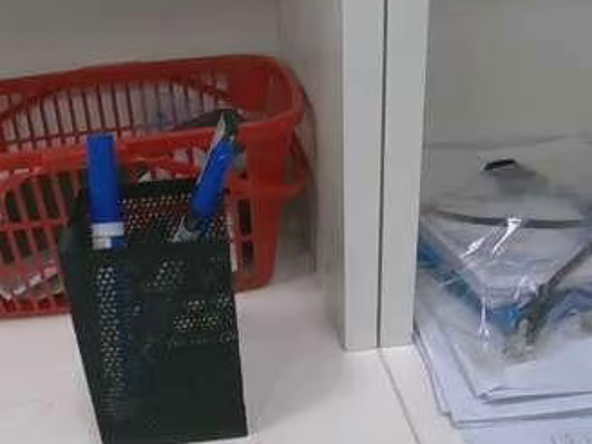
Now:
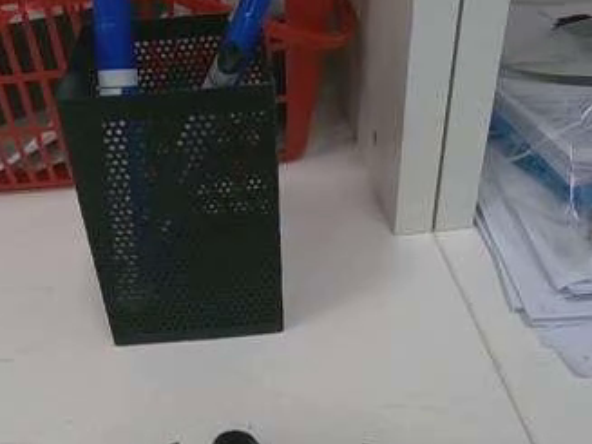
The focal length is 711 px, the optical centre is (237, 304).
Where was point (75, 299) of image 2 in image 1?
[70, 411]
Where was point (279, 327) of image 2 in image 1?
[244, 432]
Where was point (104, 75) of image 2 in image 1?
[97, 227]
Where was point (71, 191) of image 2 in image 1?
[67, 317]
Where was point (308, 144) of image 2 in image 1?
[273, 273]
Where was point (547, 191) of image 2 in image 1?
[471, 312]
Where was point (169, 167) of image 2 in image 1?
[147, 302]
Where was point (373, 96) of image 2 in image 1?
[325, 235]
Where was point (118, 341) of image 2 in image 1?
out of view
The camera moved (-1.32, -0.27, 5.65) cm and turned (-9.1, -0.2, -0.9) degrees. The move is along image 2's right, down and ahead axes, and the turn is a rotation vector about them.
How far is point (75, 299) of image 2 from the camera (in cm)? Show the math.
Same point in image 1: (70, 411)
Lens distortion: small
Corrected for the turn = (70, 411) rotated by (9.1, 0.2, 0.9) degrees = (74, 295)
Shift in y = 295 - 299 = -4 px, too small to triangulate
Depth ≈ 32.3 cm
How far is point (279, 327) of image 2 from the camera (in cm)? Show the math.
Same point in image 1: (244, 432)
Lens distortion: small
Corrected for the turn = (244, 432) rotated by (9.1, 0.2, 0.9) degrees = (245, 318)
Shift in x = 245 - 279 = -34 px
Pixels from centre = 245 - 237 = 8 px
Depth = (focal length × move right - pixels from centre × move ahead) / shift = (711 × (-1.32) - 8 × 5.65) / (-34) = (-938.52 - 45.2) / (-34) = -983.72 / (-34) = 28.9 cm
